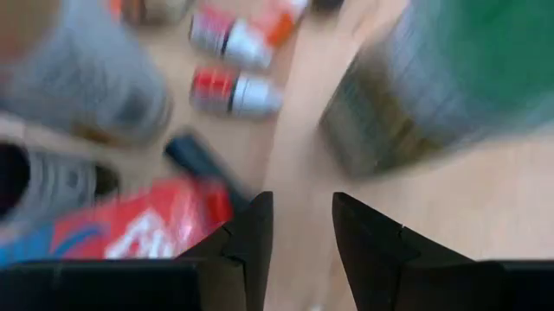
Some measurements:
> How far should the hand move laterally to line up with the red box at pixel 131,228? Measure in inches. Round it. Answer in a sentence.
For the fingers to line up with the red box at pixel 131,228, the hand should shift 3 in left.
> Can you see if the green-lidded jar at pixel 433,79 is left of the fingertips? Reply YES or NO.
NO
